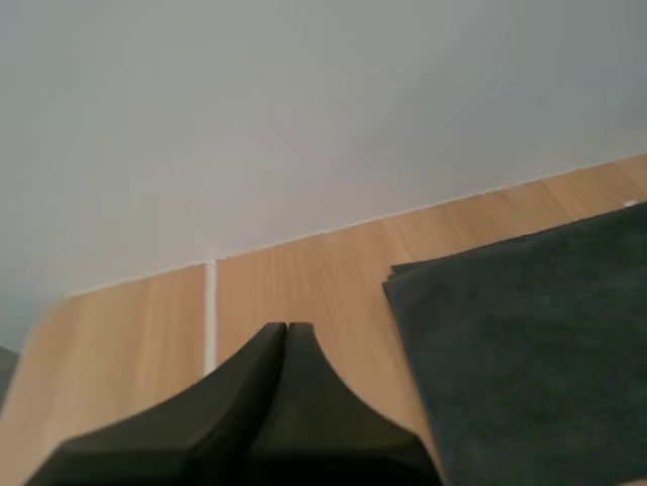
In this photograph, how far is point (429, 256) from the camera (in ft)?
1.320

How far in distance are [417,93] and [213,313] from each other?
29.0cm

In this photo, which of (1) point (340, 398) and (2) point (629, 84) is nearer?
(1) point (340, 398)

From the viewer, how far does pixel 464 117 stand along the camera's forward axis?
35.1 cm

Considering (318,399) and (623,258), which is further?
(623,258)

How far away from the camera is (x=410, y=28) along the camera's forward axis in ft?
0.914

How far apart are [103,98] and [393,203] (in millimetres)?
283

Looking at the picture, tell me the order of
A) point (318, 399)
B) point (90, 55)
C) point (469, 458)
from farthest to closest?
point (469, 458) → point (90, 55) → point (318, 399)

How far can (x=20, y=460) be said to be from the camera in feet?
1.167

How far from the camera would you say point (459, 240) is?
0.408 metres

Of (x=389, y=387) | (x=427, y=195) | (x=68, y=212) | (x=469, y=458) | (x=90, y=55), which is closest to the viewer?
(x=90, y=55)

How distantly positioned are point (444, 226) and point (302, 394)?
1.217 feet

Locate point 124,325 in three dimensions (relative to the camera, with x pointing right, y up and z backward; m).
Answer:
(-0.223, -0.092, -0.423)

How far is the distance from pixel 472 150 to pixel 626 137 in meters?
0.169

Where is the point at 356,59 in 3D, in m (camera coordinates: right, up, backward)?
(0.020, 0.135, -0.291)

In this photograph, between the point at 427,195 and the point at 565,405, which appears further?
the point at 427,195

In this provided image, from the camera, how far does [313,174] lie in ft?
1.238

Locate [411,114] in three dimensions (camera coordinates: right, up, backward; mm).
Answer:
(71, 109, -339)

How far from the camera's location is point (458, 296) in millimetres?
361

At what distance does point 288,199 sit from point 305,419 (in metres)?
0.344

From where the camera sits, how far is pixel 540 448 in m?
0.278

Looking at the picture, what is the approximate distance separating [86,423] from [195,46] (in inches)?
13.66

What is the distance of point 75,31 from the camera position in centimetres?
24.5
